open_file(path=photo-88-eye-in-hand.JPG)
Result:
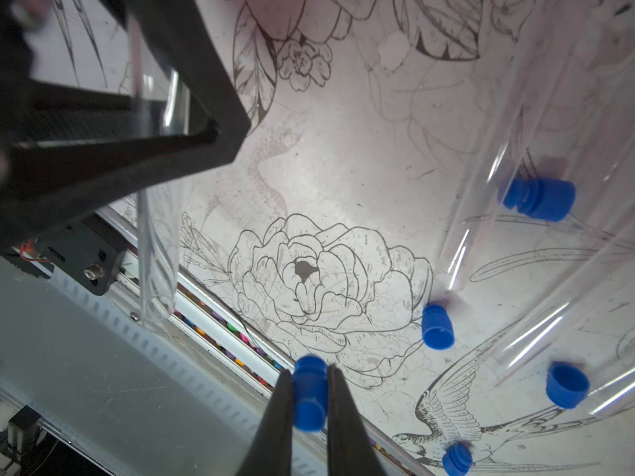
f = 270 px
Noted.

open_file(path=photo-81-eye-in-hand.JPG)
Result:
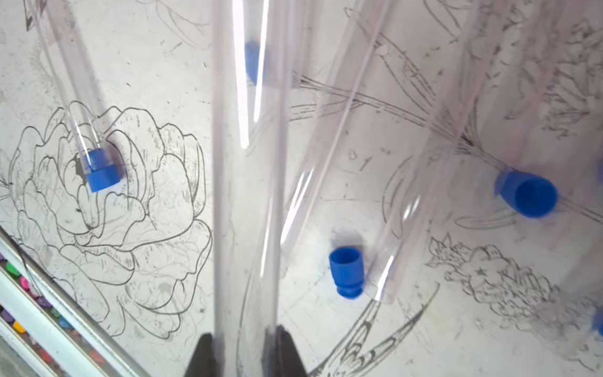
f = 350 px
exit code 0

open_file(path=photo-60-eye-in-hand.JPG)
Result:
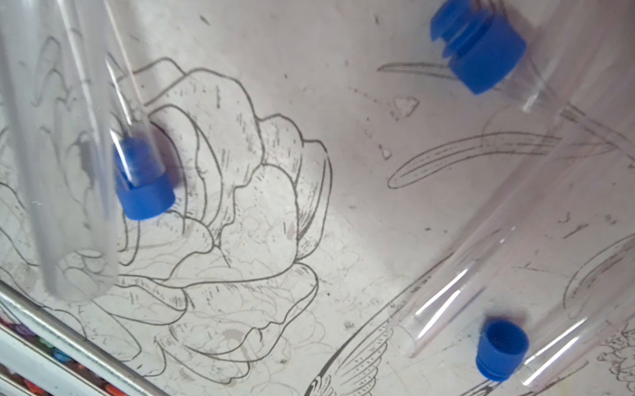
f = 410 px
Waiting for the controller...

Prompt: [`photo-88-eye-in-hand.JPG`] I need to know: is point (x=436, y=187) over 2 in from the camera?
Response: Yes

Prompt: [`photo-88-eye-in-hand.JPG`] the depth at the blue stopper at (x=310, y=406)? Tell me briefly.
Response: The depth at the blue stopper at (x=310, y=406) is 3.3 in.

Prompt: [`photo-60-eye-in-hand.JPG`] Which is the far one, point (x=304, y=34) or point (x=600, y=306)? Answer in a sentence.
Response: From the camera's viewpoint, the farther of point (x=304, y=34) and point (x=600, y=306) is point (x=600, y=306).

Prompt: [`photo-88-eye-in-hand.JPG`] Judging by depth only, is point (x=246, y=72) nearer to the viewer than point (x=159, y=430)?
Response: Yes

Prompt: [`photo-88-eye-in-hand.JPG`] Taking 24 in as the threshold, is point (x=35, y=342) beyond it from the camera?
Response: No

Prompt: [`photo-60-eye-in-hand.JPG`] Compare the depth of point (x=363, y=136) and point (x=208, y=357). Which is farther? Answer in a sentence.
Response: As for point (x=363, y=136) and point (x=208, y=357), the farther away is point (x=208, y=357).

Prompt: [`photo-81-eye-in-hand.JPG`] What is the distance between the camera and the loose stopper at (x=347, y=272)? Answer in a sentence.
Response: The camera is separated from the loose stopper at (x=347, y=272) by 6.9 in.

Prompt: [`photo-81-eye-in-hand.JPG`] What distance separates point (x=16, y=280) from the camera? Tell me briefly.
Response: The range from the camera to point (x=16, y=280) is 8.4 in.

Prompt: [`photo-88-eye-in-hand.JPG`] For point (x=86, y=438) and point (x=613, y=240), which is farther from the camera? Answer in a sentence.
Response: Comparing point (x=613, y=240) and point (x=86, y=438), the more distant object is point (x=86, y=438).

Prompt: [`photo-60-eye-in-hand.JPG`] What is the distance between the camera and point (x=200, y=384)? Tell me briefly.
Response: Point (x=200, y=384) appears at a camera distance of 7.0 in.

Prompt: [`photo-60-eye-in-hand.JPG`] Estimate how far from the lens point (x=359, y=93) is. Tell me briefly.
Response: The photo places point (x=359, y=93) at a depth of 4.6 in.

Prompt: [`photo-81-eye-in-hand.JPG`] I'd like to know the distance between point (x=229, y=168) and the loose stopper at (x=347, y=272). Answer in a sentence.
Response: The Euclidean distance from point (x=229, y=168) to the loose stopper at (x=347, y=272) measures 2.9 in.

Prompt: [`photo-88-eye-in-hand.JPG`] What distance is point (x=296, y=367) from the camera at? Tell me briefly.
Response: The photo places point (x=296, y=367) at a depth of 3.9 in.

